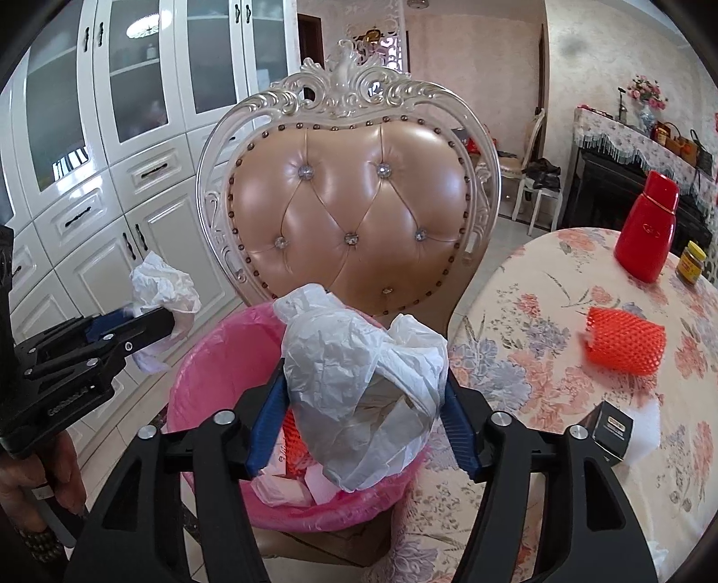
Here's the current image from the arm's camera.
quick q: the point at x=330, y=74 under 17 centimetres from the cam? Yes or no?
=> No
How far is the point at x=281, y=113 from me, looking through this camera? No need to be exact.
=> 38 centimetres
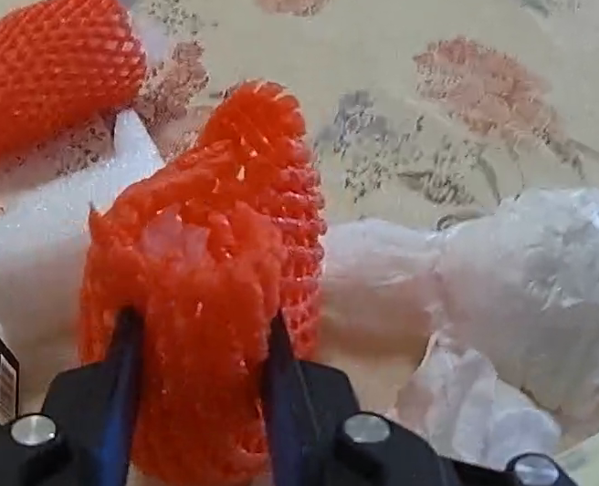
quick q: the point at x=13, y=264 under 7.6 centimetres from the cam? Yes or no?
=> No
How far is the point at x=520, y=355 from me, looking through this camera? No need to be exact.
=> 17 centimetres
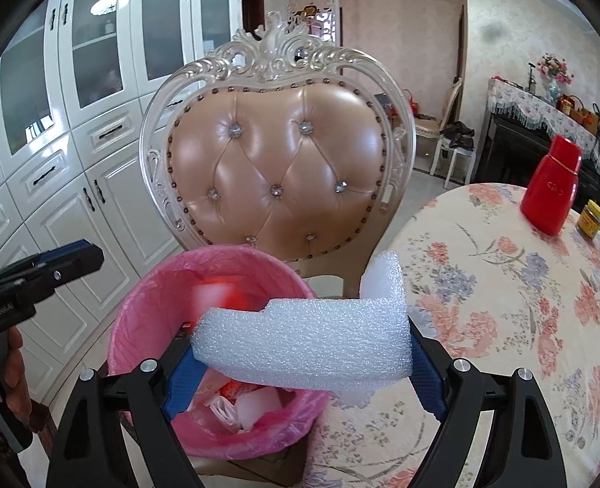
quick q: the point at x=428, y=157 under 500 centimetres from the cam? Yes or no?
=> Yes
How far is the point at x=155, y=323 from me, looking through this camera? No need to be exact.
=> 27 centimetres
